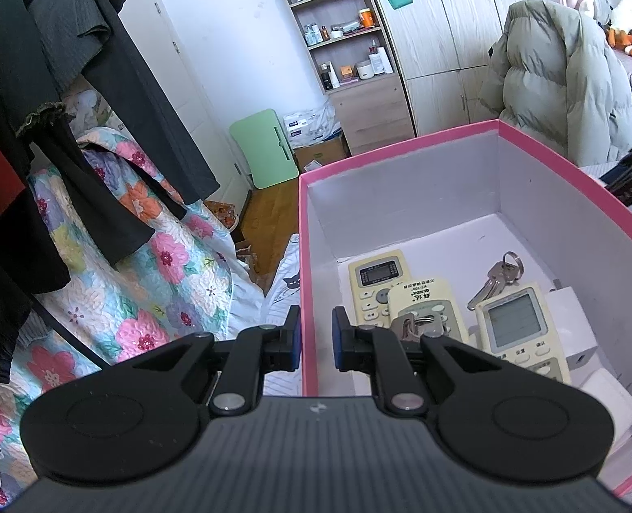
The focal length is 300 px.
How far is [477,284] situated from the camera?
25.3cm

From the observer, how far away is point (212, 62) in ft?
5.964

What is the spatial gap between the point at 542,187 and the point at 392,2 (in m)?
1.768

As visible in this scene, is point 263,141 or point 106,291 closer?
point 106,291

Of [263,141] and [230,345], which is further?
[263,141]

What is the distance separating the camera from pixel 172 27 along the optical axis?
1602 millimetres

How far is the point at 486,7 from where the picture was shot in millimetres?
1176

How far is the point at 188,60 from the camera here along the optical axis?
1766 millimetres

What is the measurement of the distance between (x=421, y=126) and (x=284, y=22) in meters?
1.175

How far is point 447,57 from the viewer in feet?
4.767

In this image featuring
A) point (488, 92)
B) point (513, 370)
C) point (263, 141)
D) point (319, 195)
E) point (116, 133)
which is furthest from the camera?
point (263, 141)

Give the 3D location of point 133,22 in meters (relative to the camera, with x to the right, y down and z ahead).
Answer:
(-1.125, -1.419, 1.183)

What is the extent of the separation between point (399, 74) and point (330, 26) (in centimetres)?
57.6

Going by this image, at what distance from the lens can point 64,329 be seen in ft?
1.542

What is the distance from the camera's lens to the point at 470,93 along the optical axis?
158.6 cm

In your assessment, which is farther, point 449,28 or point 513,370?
point 449,28

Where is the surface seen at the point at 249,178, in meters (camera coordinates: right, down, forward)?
(-0.557, -0.646, 2.441)

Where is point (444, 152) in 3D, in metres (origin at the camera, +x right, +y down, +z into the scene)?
(0.123, -0.098, 0.260)

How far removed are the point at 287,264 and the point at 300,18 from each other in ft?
6.522

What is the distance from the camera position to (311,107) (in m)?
2.023

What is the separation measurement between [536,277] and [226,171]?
2198 mm

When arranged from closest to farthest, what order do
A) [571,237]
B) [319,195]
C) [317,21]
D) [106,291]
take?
[571,237]
[319,195]
[106,291]
[317,21]

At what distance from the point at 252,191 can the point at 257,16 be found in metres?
1.428
